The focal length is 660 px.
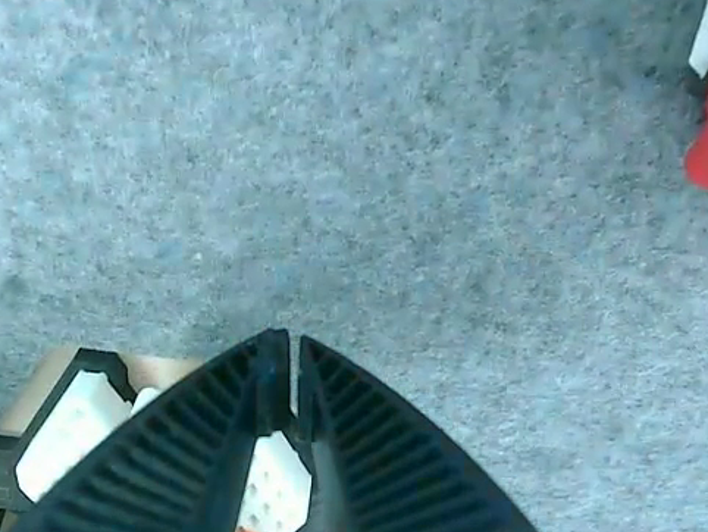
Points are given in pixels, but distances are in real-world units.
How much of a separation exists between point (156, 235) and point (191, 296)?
2.4 centimetres

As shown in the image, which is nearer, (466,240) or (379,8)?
(379,8)

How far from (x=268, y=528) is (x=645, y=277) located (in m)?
0.16

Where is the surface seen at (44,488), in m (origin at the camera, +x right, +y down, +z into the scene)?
(-0.115, 0.083, 0.248)

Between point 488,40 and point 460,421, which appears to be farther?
point 460,421

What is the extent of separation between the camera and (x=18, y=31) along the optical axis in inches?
6.91

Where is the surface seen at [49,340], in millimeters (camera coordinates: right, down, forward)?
(-107, 26, 232)

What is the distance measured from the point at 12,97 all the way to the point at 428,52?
118mm

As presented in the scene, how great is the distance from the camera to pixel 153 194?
7.86 inches

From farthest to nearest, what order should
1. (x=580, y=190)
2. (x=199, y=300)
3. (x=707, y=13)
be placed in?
(x=199, y=300) → (x=580, y=190) → (x=707, y=13)

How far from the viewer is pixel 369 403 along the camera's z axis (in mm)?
113

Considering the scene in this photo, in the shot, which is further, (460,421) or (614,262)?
(460,421)

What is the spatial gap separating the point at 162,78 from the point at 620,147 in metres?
0.13

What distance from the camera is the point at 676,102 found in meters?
0.18

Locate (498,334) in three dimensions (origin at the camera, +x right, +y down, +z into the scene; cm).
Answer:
(4.8, 2.2, 22.1)

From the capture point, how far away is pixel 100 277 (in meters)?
0.22

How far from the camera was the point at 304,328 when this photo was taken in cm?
22.3

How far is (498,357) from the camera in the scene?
0.23 metres

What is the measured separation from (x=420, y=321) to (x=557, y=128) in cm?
7.5

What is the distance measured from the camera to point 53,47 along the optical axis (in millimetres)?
177

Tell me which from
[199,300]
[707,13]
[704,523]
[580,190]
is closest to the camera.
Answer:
[707,13]

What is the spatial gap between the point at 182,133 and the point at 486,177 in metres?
0.09

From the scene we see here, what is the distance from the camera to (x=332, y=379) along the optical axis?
12.1 centimetres
